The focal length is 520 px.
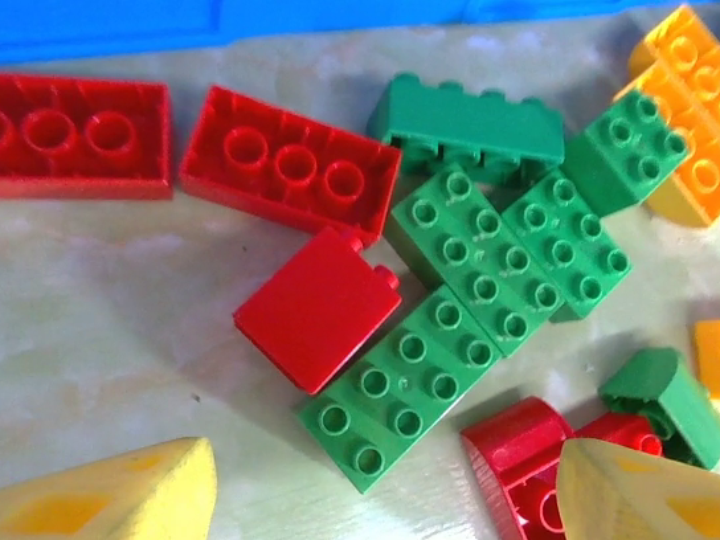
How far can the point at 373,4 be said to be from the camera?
16.5cm

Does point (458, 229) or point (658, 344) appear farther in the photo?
point (658, 344)

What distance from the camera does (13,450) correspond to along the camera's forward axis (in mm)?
154

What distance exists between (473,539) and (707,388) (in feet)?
0.37

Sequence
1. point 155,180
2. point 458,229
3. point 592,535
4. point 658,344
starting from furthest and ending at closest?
point 658,344 → point 458,229 → point 155,180 → point 592,535

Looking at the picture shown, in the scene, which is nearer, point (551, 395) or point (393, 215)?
point (393, 215)

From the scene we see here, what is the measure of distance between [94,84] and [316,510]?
148 mm

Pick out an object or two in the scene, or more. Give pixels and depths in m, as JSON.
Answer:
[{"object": "green brick", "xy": [400, 391], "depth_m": 0.162}]

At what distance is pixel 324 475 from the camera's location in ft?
0.56

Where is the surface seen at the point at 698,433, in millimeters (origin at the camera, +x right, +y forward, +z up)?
(117, 174, -57)

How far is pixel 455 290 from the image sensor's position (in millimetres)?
171

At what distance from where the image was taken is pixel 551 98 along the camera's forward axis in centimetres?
21.7

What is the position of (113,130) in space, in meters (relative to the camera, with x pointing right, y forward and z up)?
(-0.074, 0.158, 0.042)

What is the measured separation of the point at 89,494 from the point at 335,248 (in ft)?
0.31

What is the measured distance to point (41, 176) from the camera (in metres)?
0.15

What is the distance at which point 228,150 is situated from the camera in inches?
6.42

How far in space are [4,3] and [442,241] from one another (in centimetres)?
13.5

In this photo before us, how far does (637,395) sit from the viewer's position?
0.592 feet
